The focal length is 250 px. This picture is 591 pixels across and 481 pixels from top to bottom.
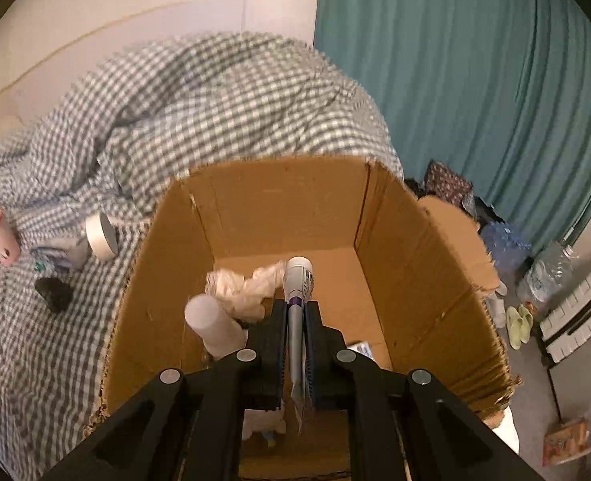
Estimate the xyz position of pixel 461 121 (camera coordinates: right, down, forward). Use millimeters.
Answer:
(1127, -809, 1258)

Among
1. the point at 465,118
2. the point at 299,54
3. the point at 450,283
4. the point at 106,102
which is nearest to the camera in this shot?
the point at 450,283

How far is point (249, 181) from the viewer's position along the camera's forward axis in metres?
0.273

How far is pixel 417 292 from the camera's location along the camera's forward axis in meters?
0.201

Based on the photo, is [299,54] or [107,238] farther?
[299,54]

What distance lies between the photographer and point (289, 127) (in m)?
0.366

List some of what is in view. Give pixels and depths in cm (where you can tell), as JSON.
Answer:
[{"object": "crumpled pale tissue wad", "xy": [243, 287], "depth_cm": 26.7}, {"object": "white cylindrical bottle", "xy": [211, 323], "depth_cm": 18.0}, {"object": "purple band", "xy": [295, 300]}]

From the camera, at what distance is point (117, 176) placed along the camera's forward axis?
1.119 ft

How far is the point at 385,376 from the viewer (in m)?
0.069

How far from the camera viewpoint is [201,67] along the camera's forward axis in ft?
1.095

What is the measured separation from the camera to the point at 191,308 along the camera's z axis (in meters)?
0.186

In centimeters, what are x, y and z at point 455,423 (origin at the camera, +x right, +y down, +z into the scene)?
(4.2, 4.7, 4.1)

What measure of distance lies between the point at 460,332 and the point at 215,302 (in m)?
0.191

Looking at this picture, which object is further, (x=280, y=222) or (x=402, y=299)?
(x=280, y=222)

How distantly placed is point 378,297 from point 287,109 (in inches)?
12.33

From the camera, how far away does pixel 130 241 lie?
371 mm

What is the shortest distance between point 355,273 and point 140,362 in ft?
0.904

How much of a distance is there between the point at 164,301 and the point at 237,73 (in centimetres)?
37.8
